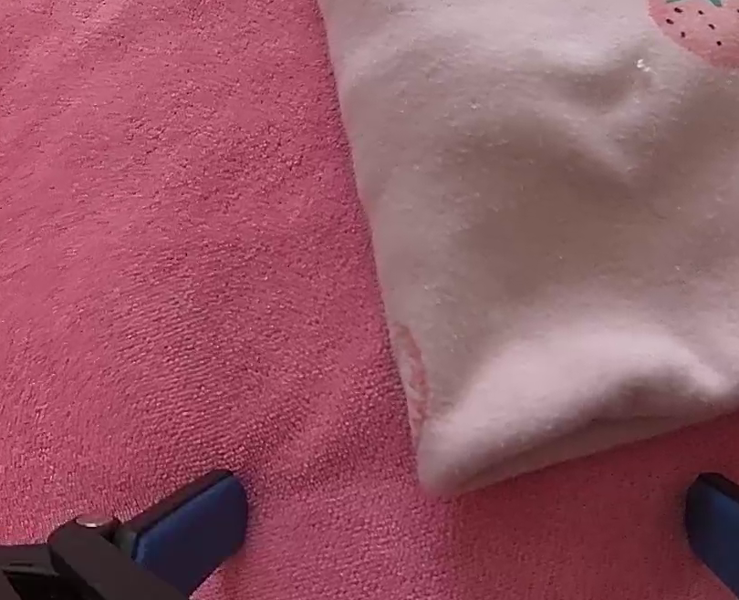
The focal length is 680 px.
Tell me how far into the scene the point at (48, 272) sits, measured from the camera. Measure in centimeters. 16.9
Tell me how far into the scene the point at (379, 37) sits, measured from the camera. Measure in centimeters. 14.3
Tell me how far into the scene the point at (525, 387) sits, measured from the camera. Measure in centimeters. 12.2
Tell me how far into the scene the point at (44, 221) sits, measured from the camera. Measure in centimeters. 17.5
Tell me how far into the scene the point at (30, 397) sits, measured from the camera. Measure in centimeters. 15.7
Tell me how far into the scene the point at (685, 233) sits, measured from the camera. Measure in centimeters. 13.1
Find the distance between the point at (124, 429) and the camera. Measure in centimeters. 15.2
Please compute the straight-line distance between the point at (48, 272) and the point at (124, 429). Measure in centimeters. 5.0
